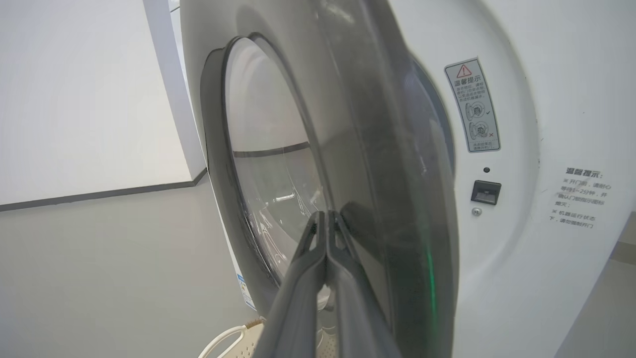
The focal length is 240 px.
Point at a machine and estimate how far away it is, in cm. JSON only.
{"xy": [453, 133], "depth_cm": 21.5}
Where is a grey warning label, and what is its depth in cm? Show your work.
Position in the image: (464, 75)
Edge pixels: (461, 62), (487, 150)
Size in pixels = sqrt((487 - 461)**2 + (150 - 62)**2) = 92 px
Real size ~ 7.6 cm
Depth = focal length * real size / size in pixels = 240 * 7.6 / 92 = 19.8 cm
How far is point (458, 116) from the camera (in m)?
0.21
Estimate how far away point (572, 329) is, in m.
0.19
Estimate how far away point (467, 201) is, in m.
0.23
